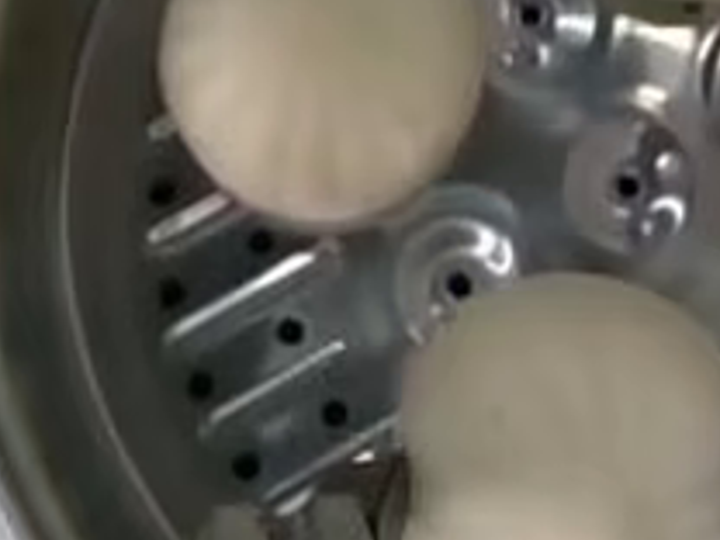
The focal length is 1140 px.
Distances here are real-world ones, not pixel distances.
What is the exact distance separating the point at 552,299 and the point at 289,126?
0.069 m

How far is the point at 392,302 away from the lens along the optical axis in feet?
0.941

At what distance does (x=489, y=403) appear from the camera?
23.0 cm

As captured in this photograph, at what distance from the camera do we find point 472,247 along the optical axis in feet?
0.932

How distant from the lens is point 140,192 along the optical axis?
0.960 ft

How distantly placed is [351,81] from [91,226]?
0.076 meters

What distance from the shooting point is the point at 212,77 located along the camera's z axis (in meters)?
0.253

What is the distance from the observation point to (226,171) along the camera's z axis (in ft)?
0.855

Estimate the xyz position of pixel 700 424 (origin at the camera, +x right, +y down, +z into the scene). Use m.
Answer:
(0.069, 0.031, 0.221)

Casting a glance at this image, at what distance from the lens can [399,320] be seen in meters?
0.287

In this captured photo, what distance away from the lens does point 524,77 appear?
28.8 centimetres

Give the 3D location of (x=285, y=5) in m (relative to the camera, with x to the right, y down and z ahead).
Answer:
(-0.015, -0.058, 0.251)

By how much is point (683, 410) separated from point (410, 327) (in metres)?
0.083

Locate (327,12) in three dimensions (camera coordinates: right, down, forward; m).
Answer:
(-0.006, -0.057, 0.250)

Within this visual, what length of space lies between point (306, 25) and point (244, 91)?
20mm

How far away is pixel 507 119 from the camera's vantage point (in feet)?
0.942
